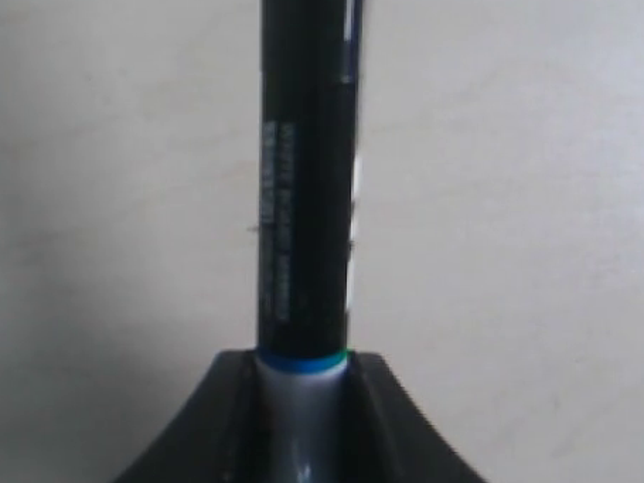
For the spot at 68,167 versus the spot at 283,326, closer to the camera is the spot at 283,326.
The z-distance from the camera to the spot at 204,24 is 12.3 centimeters.
The spot at 476,265 has a depth from the camera of 14.7 centimeters.
Looking through the camera, the spot at 92,342 is about 12.6 centimeters away.
Measured in 3D, the distance from the spot at 532,24 to the spot at 68,167 is 9.4 centimeters.
